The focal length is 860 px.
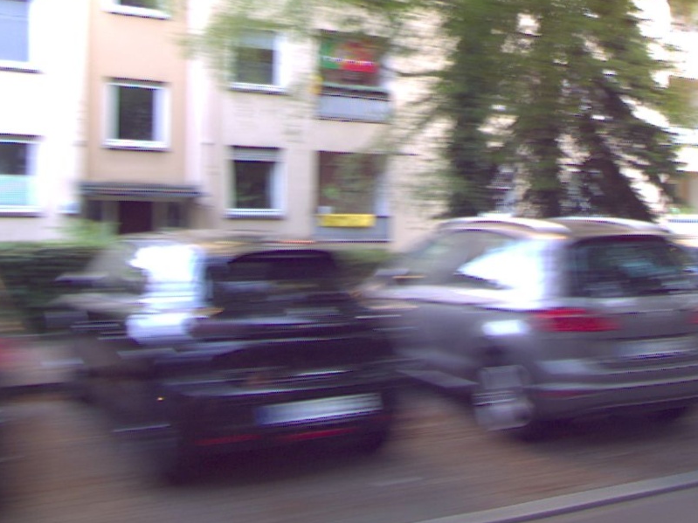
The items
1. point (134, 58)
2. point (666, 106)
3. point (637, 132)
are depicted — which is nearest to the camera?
point (666, 106)

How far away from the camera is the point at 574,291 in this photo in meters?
5.88

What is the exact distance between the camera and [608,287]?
19.3ft

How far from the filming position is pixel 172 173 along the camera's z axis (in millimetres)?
19303

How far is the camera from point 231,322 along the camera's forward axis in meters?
5.04

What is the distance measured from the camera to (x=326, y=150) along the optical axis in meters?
21.8

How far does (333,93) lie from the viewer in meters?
20.5

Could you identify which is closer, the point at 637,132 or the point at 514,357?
the point at 514,357

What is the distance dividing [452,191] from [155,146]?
7.71 meters

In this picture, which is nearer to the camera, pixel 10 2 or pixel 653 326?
pixel 653 326

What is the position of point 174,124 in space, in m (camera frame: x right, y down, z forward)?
(-3.83, -2.93, 19.26)

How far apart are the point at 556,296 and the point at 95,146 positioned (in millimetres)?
14609

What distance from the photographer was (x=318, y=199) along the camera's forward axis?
71.4 ft

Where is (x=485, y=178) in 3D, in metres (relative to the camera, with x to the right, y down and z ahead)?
(2.77, -1.62, 17.16)

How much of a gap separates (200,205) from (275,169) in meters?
1.99

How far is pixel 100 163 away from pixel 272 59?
176 inches

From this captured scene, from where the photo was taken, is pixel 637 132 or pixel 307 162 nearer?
pixel 637 132

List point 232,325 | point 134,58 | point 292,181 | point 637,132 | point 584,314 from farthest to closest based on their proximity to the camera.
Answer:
1. point 292,181
2. point 134,58
3. point 637,132
4. point 584,314
5. point 232,325

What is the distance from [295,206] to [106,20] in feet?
18.5

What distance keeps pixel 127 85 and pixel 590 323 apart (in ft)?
57.9

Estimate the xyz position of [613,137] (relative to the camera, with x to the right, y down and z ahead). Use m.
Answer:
(5.39, -2.43, 17.01)

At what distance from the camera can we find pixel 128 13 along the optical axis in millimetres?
18709

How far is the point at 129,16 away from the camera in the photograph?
18740 millimetres
